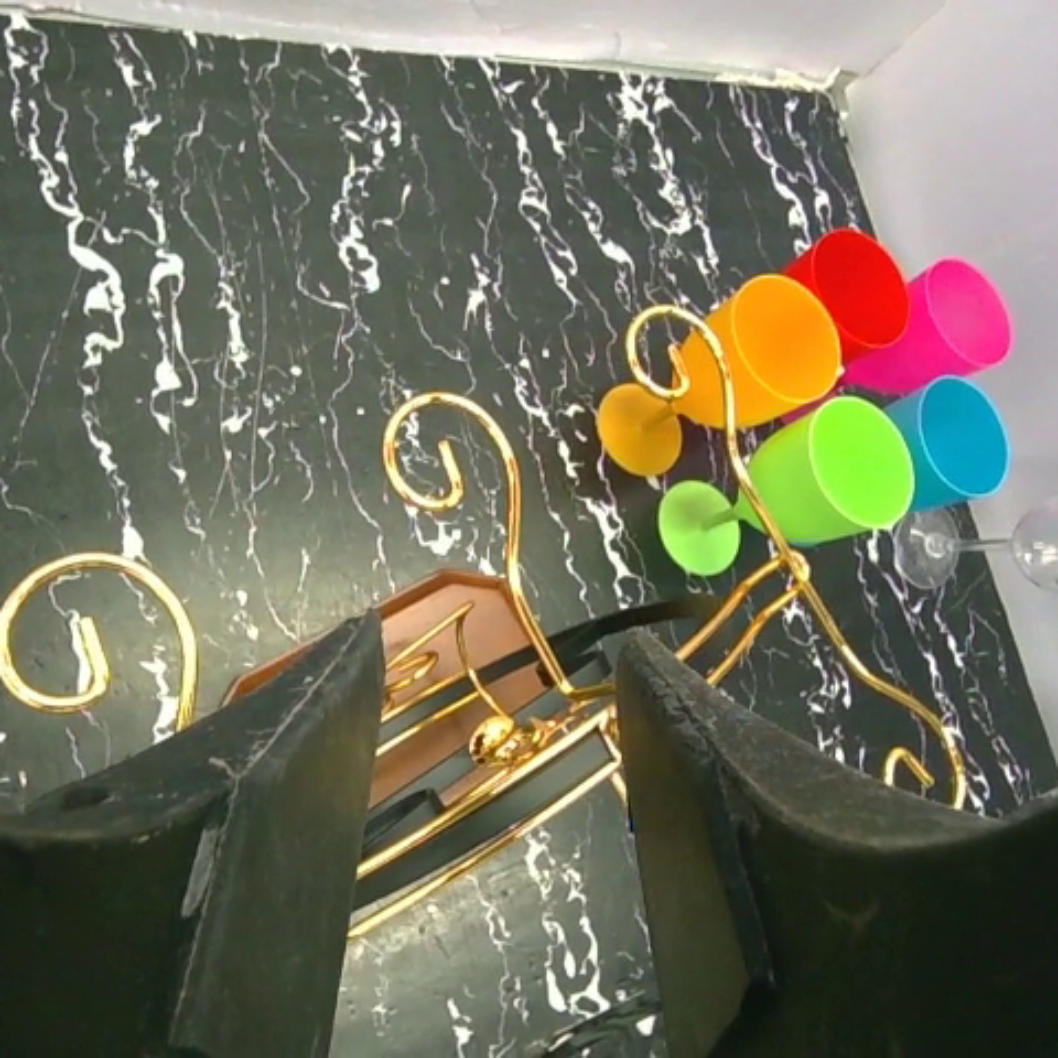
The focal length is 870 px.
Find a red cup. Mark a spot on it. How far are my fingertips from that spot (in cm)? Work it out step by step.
Where the fingertips would meet: pixel (496, 644), depth: about 14.9 cm
Red cup: pixel (847, 270), depth: about 58.3 cm
Forward = object depth - fingertip depth = 58.3 - 14.9 = 43.4 cm
Right of the fingertips: about 23.3 cm
Down from the fingertips: about -19.9 cm
Distance = sqrt(forward^2 + right^2 + down^2) = sqrt(43.4^2 + 23.3^2 + (-19.9)^2) = 53.1 cm
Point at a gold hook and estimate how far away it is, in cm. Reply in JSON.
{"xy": [186, 629], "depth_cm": 47.6}
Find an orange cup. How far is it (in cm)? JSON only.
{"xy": [774, 329], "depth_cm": 53.9}
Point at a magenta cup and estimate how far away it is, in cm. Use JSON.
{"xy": [959, 329], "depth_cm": 61.4}
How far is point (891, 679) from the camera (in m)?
0.710
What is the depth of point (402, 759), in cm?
51.7
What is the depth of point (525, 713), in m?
0.336
